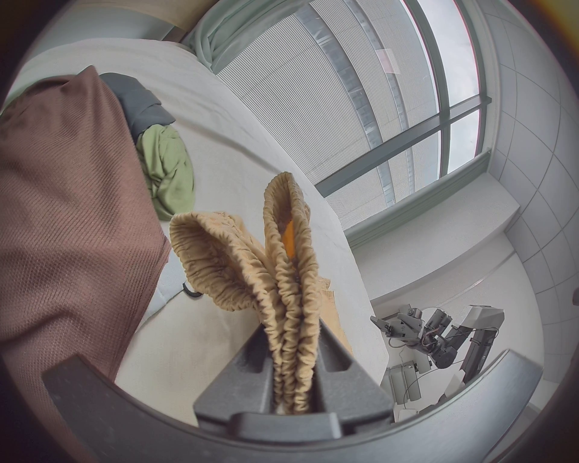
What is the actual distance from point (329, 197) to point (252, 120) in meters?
1.134

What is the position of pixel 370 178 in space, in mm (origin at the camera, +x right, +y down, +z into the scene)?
(843, -560, 1473)

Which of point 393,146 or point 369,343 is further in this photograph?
point 393,146

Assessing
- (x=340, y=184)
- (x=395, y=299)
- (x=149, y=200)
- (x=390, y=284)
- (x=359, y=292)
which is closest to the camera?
(x=149, y=200)

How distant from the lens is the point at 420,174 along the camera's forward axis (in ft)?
4.768

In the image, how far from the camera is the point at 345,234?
1.882 meters

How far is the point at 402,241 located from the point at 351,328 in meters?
1.869

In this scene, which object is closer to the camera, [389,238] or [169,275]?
[169,275]

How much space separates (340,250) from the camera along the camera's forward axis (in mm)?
894

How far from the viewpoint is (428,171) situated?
1.425 metres

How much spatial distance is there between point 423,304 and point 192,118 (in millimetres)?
2972

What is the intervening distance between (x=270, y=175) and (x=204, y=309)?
0.460m

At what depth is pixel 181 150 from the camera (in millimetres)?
173

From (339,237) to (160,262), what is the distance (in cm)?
108.5

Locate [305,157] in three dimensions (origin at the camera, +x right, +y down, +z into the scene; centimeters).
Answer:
(13.3, -63.6, 125.5)

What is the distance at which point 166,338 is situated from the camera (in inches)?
4.06

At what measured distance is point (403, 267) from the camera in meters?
1.698

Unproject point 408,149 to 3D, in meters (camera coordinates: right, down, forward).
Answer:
(1.191, -0.829, 1.211)

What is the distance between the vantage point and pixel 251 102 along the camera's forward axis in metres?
0.839

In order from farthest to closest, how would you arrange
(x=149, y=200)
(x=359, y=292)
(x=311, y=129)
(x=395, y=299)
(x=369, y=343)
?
1. (x=395, y=299)
2. (x=311, y=129)
3. (x=359, y=292)
4. (x=369, y=343)
5. (x=149, y=200)

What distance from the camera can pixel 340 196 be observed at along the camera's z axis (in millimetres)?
1628

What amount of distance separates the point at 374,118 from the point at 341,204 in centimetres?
94.6

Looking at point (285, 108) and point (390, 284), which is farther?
point (390, 284)
